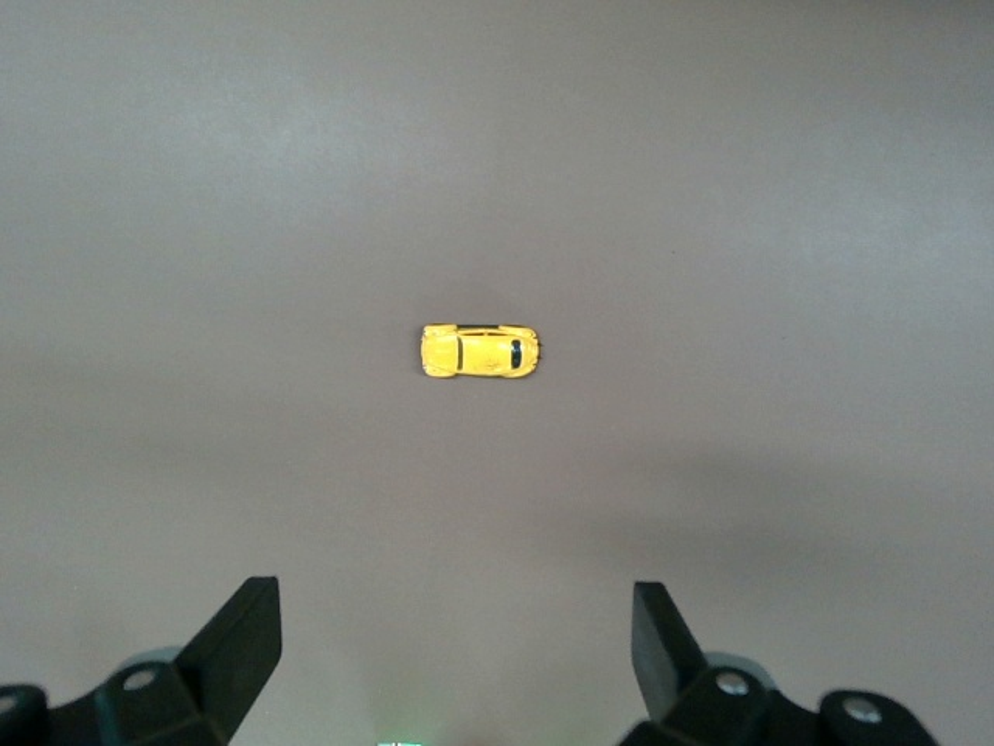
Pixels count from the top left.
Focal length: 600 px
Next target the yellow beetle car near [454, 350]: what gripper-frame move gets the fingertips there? About 0.03 m to the left, 0.04 m up and 0.37 m forward.
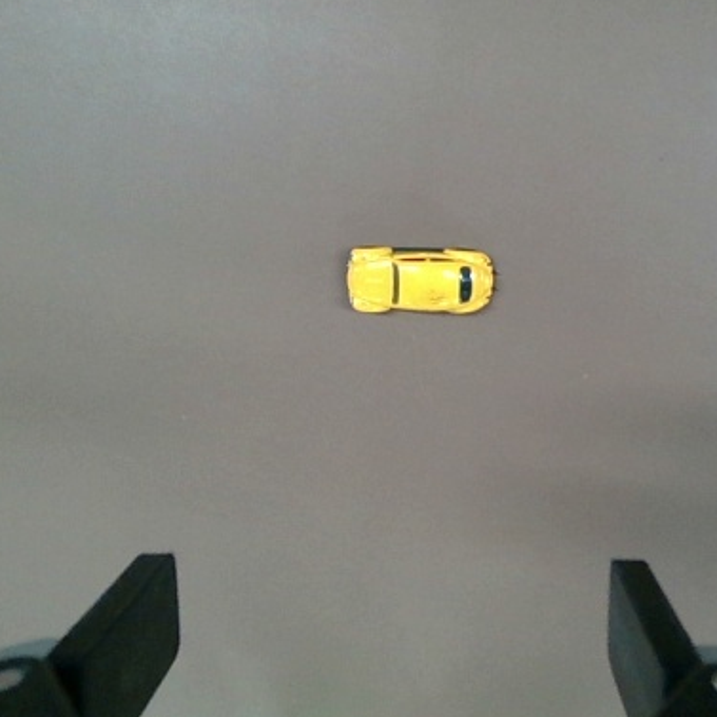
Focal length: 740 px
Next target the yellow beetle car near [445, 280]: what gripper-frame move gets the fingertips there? About 0.01 m to the right, 0.04 m up and 0.36 m forward.
